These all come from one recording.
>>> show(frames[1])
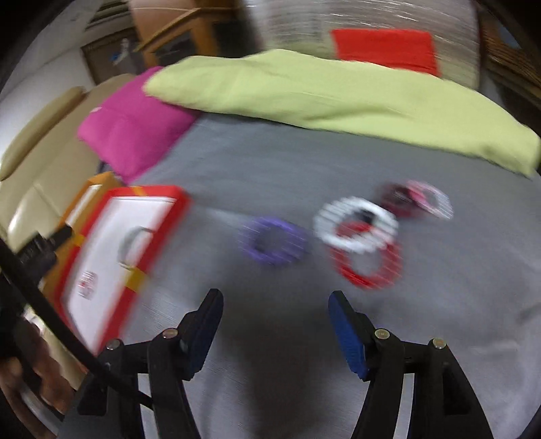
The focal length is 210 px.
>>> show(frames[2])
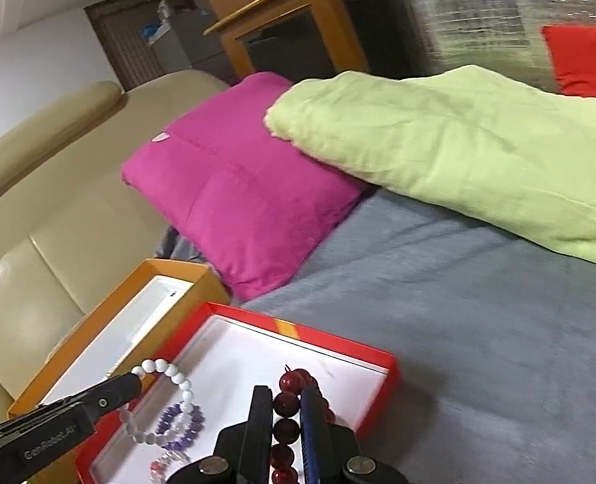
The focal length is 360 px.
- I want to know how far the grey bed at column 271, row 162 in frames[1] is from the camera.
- 28.7 cm.
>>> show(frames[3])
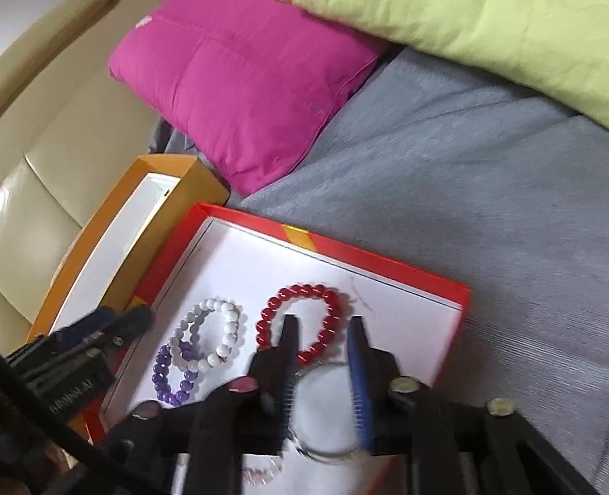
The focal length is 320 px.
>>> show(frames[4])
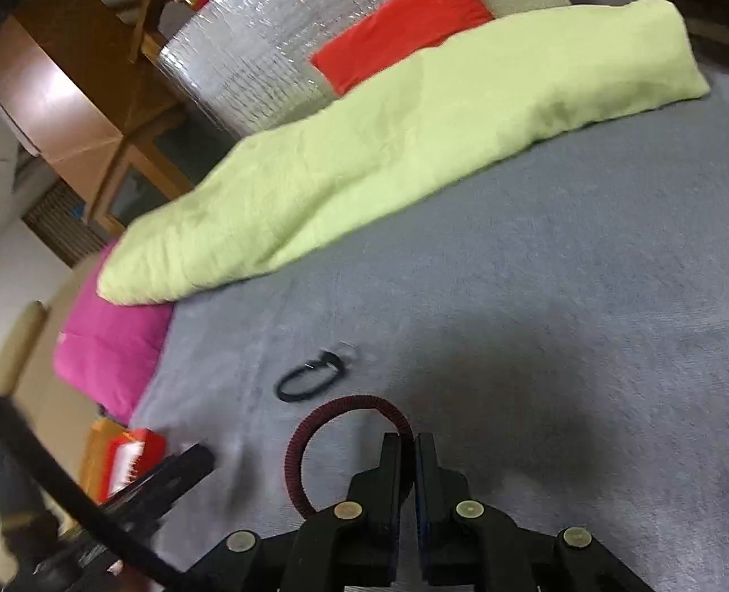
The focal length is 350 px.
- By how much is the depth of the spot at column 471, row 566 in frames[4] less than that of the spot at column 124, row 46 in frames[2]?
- 356.0 cm.
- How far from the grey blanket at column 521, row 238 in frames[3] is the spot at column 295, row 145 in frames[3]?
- 22.9 cm.
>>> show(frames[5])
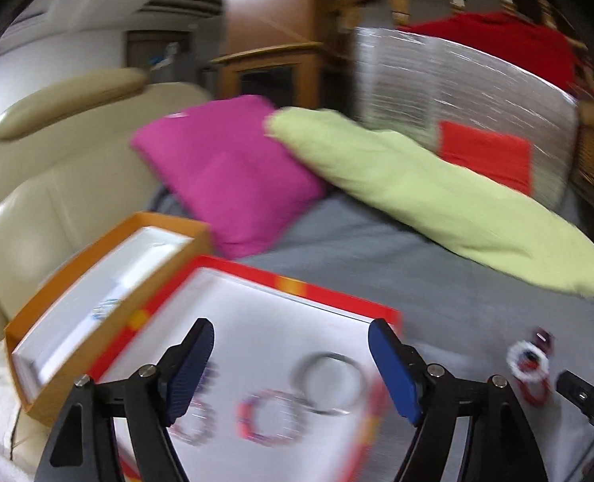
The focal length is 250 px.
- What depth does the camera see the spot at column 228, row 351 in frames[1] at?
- 14.8 cm.
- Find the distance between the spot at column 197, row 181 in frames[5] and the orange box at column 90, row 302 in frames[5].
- 26.5 cm.
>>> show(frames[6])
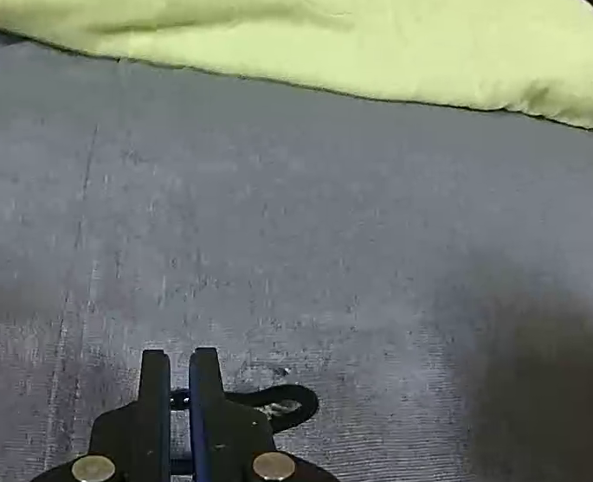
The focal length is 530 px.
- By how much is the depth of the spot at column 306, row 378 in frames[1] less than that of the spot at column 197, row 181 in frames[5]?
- 24.5 cm.
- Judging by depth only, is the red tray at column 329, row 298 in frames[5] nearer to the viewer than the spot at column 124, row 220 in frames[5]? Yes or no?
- Yes.
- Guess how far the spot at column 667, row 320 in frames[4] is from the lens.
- 10.6 cm.
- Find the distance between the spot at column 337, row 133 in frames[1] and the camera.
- 30.9 cm.
